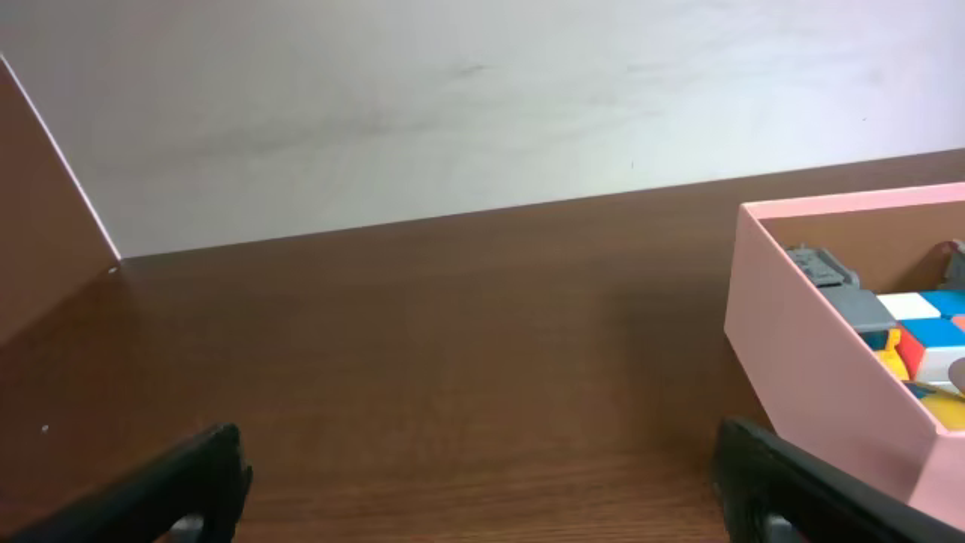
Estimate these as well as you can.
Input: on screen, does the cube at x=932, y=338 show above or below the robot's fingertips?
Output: above
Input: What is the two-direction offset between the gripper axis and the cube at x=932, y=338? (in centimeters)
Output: right 24.1 centimeters; down 7.4 centimeters
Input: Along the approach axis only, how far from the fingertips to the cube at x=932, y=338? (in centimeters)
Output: around 14.7 centimeters
